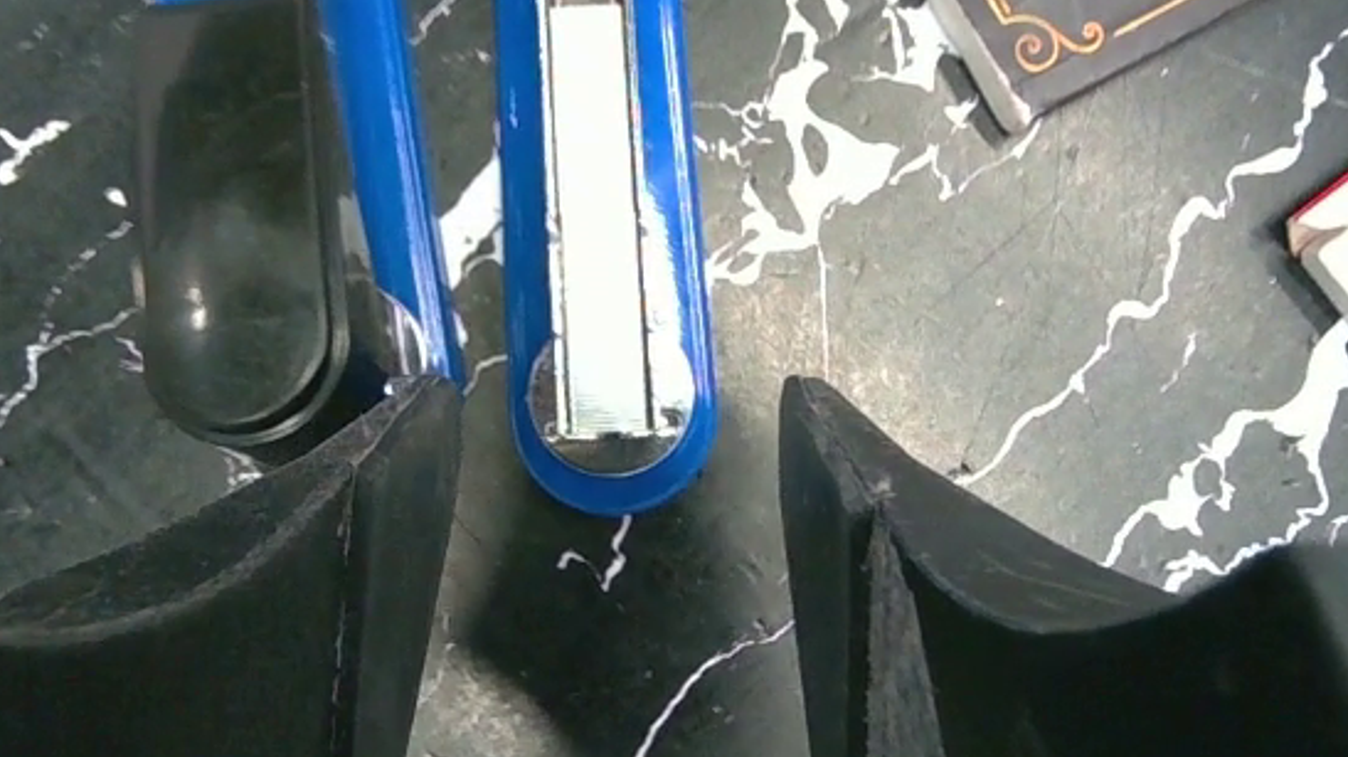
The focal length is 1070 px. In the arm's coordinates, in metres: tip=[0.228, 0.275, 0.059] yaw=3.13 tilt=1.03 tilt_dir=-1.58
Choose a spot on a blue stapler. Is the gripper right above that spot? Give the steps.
Blue stapler: at (612, 385)
Where the gripper would land: (617, 402)
Gap right in the image ≈ -0.001 m
Gap up in the image ≈ 0.003 m
Image right, in the arm's axes = (cos(yaw), sin(yaw)) = (cos(3.13), sin(3.13)) = (-1.000, 0.012)
Image up, in the arm's axes = (-sin(yaw), cos(yaw)) = (-0.012, -1.000)
Move = gap right * image right + gap up * image up = -0.001 * (-1.000, 0.012) + 0.003 * (-0.012, -1.000) = (0.001, -0.003) m
New position = tip + move = (0.228, 0.275) + (0.001, -0.003) = (0.229, 0.272) m
Length of the move = sqrt(0.001^2 + (-0.003)^2) = 0.003 m
Lined up (within 0.02 m)? 0.003 < 0.02, so yes
